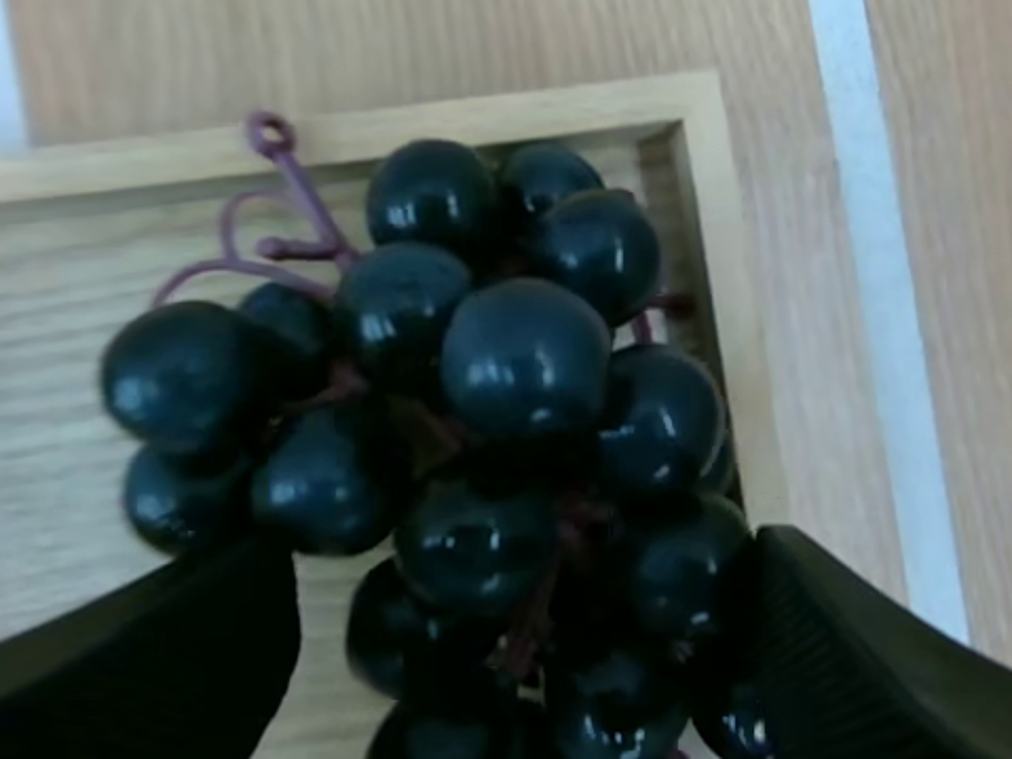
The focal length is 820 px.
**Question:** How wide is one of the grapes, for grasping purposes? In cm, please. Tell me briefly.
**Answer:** 2.0 cm, roughly.

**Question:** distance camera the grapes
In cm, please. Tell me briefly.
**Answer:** Estimated at 9.2 cm.

